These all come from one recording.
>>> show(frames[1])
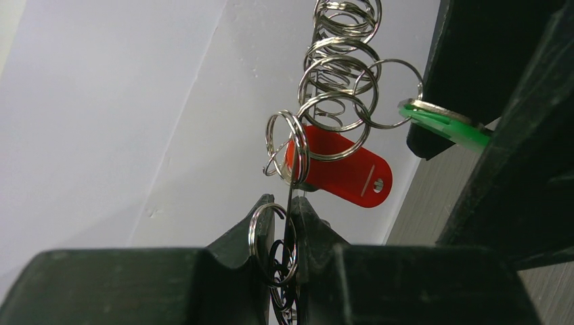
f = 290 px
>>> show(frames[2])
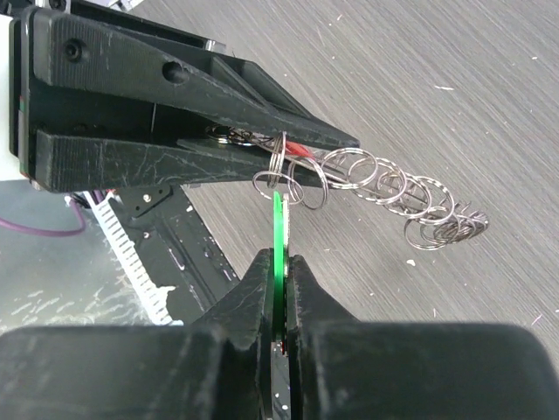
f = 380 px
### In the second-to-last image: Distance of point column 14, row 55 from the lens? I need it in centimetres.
58.8 centimetres

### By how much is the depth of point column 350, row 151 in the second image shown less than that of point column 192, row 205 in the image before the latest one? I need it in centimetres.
52.9 centimetres

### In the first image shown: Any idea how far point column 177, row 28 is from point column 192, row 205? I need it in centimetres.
39.8 centimetres

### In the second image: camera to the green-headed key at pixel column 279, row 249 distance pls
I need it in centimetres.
11.3 centimetres

